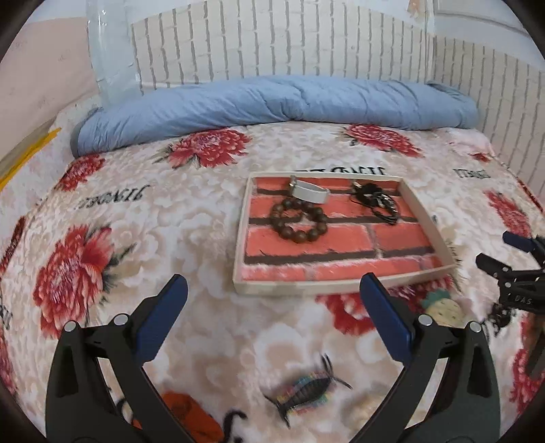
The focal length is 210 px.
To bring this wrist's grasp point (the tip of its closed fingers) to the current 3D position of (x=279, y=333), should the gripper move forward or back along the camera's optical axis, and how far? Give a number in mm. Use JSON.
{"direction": "forward", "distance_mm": 88}

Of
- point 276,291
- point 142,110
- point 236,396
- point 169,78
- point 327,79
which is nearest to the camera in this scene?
point 236,396

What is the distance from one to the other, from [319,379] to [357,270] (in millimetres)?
160

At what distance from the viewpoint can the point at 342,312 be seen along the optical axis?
234 mm

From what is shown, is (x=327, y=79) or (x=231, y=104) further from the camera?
(x=327, y=79)

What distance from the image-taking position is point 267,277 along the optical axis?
271 millimetres

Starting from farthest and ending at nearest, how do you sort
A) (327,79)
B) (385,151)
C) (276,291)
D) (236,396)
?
(327,79)
(385,151)
(276,291)
(236,396)

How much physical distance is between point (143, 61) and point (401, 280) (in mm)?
1352

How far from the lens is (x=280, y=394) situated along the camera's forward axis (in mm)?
165

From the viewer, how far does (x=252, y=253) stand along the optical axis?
0.989ft

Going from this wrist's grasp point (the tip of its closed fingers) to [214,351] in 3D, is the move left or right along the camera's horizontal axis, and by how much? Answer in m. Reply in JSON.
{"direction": "left", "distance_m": 0.065}

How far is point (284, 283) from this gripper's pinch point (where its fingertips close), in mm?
106

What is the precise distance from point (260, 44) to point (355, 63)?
54.1cm

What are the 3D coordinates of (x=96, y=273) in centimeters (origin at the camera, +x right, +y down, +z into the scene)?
(-30.1, 9.7, 25.8)

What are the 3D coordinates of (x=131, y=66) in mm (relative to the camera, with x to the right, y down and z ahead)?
(-762, -818, 723)

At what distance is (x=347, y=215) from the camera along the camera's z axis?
0.356m

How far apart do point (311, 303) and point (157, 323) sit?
20.8 centimetres

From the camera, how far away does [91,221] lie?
1.159 ft

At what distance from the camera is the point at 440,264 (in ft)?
0.864

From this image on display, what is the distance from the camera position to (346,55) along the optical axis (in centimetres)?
86.1

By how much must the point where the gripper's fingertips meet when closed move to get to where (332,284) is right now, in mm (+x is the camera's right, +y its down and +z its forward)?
(69, 42, 96)

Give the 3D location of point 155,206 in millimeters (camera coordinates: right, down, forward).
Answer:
(-239, -22, 385)

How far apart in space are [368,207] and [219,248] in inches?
10.86

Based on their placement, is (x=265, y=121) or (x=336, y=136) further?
(x=265, y=121)

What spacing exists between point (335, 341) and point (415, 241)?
0.748ft

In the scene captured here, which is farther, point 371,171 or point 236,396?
point 371,171

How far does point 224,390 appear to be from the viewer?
0.165m
